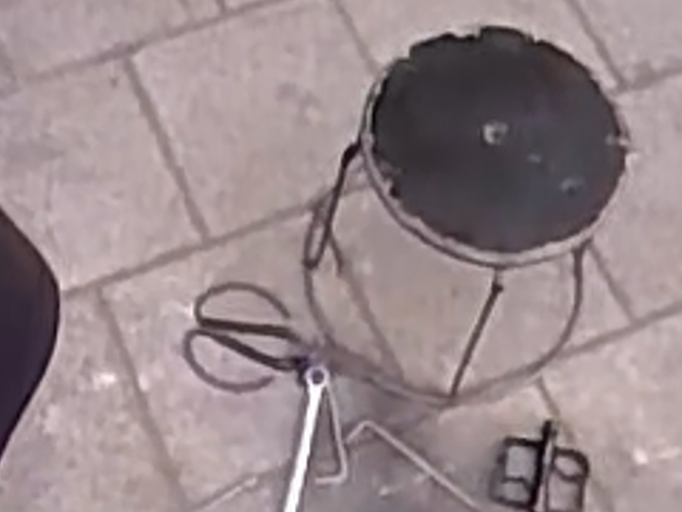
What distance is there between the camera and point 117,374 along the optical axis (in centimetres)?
154.4

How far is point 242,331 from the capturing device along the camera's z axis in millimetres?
1581

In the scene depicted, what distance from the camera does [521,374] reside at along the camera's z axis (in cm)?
159.3

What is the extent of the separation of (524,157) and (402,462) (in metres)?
0.344

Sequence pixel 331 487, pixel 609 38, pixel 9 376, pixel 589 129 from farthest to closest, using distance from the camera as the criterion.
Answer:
pixel 609 38 > pixel 331 487 > pixel 589 129 > pixel 9 376

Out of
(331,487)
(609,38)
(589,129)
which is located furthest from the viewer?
(609,38)

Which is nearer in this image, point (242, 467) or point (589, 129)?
point (589, 129)

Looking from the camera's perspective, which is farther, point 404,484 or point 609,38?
point 609,38

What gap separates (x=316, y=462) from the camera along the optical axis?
5.058 ft

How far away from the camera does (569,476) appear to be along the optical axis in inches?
61.49

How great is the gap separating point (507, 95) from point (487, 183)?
0.083m

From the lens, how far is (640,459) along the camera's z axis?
1573 millimetres

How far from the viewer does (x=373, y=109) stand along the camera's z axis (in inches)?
54.86

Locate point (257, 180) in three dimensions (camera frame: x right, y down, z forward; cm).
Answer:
(-8.8, -7.8, 164.1)

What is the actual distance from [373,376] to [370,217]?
17.1cm

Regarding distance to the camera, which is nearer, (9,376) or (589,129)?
(9,376)

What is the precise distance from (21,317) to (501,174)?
0.913 metres

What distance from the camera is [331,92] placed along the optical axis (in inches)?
66.66

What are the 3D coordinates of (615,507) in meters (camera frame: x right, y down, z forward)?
(0.262, 0.241, 1.555)

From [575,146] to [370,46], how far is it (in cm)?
47.0

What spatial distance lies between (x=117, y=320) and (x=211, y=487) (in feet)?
0.624

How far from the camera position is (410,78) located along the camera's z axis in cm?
139.2

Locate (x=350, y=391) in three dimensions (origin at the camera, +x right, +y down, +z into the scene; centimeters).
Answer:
(0.9, 13.3, 157.1)
